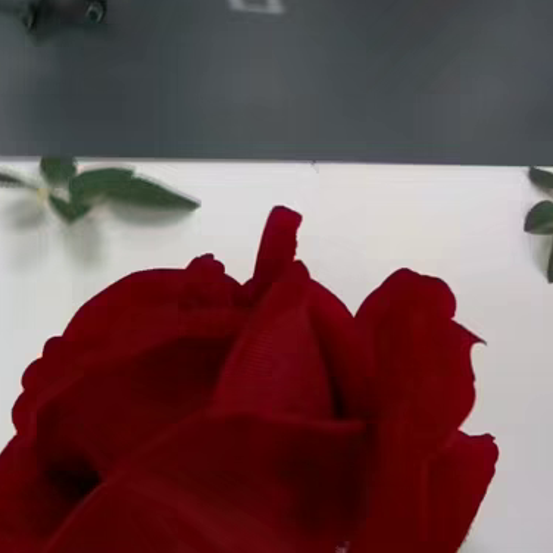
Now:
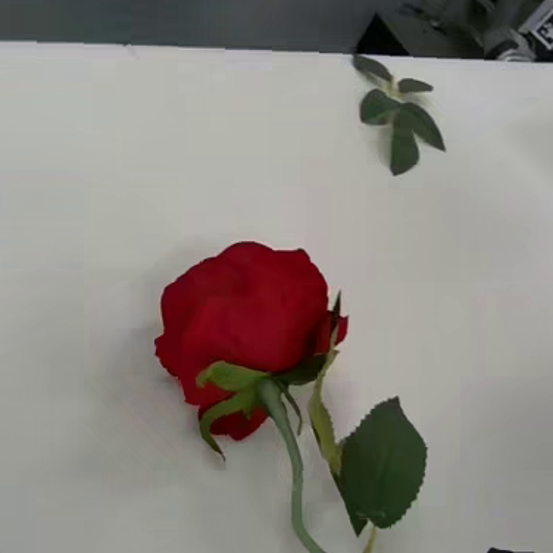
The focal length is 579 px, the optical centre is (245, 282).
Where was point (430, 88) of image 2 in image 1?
out of view
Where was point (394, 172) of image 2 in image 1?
[551, 280]
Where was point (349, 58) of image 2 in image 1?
[527, 171]
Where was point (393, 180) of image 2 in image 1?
[548, 287]
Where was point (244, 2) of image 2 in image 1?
[474, 99]
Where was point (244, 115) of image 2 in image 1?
[404, 222]
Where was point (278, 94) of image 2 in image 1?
[441, 204]
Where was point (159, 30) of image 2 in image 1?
[384, 127]
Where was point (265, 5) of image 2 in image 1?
[496, 102]
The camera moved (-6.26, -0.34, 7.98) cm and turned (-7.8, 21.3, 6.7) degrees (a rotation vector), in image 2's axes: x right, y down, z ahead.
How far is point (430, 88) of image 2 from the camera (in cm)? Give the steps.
Same point in image 1: out of view, so can't triangulate
Estimated depth: about 57.7 cm
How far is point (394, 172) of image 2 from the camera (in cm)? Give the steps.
Same point in image 1: (551, 280)
Lens distortion: small
With the camera's turn undone = (551, 280) rotated by (7.8, -21.3, -6.7) degrees = (307, 184)
Shift in x = 307 - 394 = -87 px
Pixels from centre = 307 - 245 = 62 px
Depth = (focal length * move right - pixels from centre * move ahead) / shift = (579 * (-6.26) - 62 * 7.98) / (-87) = (-3624.54 - 494.76) / (-87) = -4119.3 / (-87) = 47.3 cm
